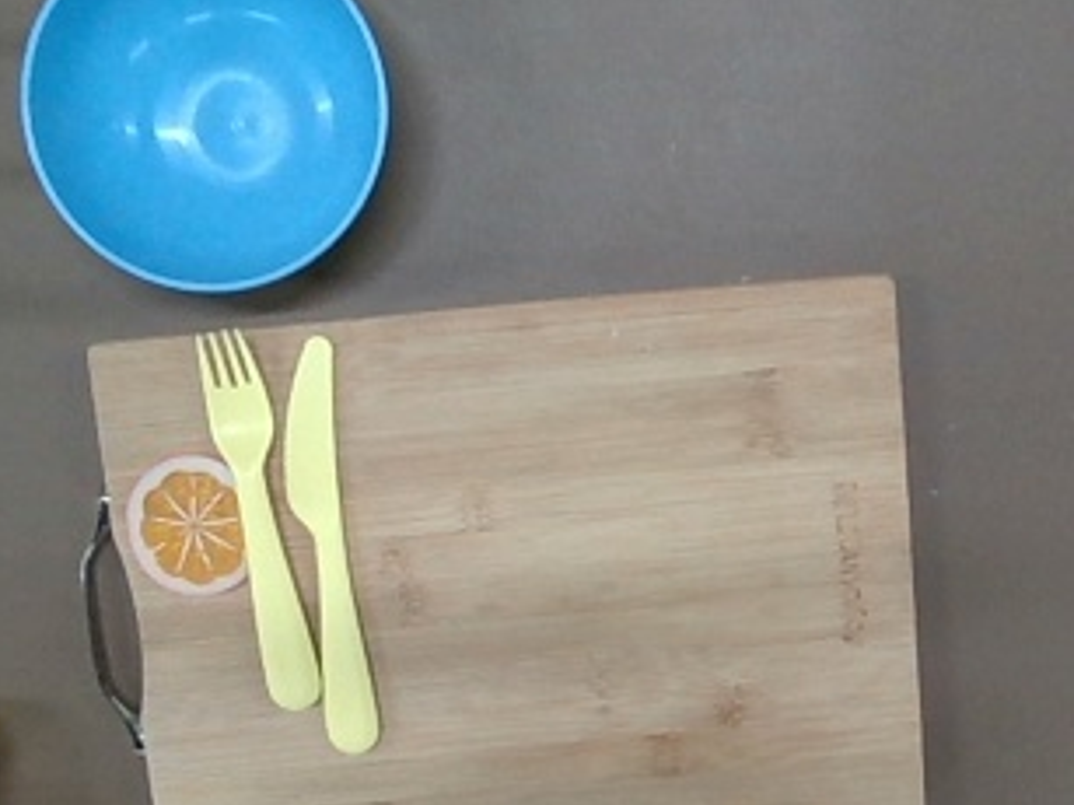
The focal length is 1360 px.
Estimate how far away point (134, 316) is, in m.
0.56
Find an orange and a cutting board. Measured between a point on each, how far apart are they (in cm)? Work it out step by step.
Orange: pixel (183, 509), depth ≈ 55.2 cm
Cutting board: pixel (624, 509), depth ≈ 56.1 cm
Gap across the image ≈ 18.0 cm
Depth gap = 56.1 - 55.2 = 0.9 cm
Straight-line distance = sqrt(gap across the image^2 + depth gap^2) = sqrt(18.0^2 + 0.9^2) = 18.0 cm
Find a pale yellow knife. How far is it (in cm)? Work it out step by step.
Location: (316, 484)
Edge pixels: (301, 360), (350, 749)
Size in pixels = sqrt((350 - 301)^2 + (749 - 360)^2) = 392 px
Actual size ≈ 16.3 cm
Distance = focal length * actual size / size in pixels = 1360 * 16.3 / 392 = 56.6 cm
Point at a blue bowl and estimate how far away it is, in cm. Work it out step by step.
Location: (204, 89)
Edge pixels: (22, 105), (386, 105)
Size in pixels = 386 - 22 = 364 px
Actual size ≈ 13.3 cm
Distance = focal length * actual size / size in pixels = 1360 * 13.3 / 364 = 49.7 cm
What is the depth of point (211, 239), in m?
0.53
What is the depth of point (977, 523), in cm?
57.9
